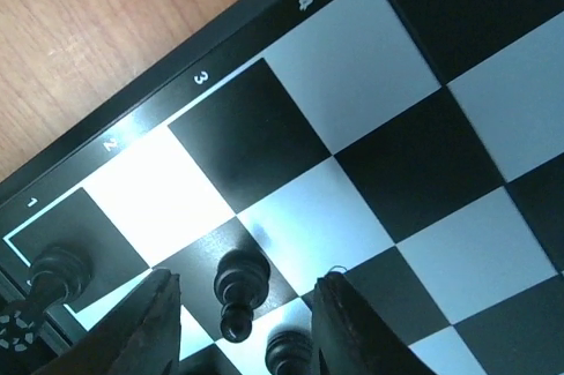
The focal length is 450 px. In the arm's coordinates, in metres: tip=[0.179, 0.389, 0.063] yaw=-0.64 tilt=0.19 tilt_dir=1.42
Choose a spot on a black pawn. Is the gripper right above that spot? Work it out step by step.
Black pawn: pixel (243, 271)
Where the gripper would land: (262, 223)
Error right in the image ~ -0.004 m
Error up in the image ~ -0.013 m
Image right, in the arm's axes = (cos(yaw), sin(yaw)) = (cos(-0.64), sin(-0.64)) = (0.802, -0.597)
Image up, in the arm's axes = (-sin(yaw), cos(yaw)) = (0.597, 0.802)
Move = error right * image right + error up * image up = -0.004 * (0.802, -0.597) + (-0.013) * (0.597, 0.802) = (-0.011, -0.008) m
Goal = tip + move = (0.179, 0.389) + (-0.011, -0.008) = (0.168, 0.381) m
Distance to move = sqrt((-0.011)**2 + (-0.008)**2) = 0.014 m
Lined up (within 0.02 m)? 0.014 < 0.02, so yes
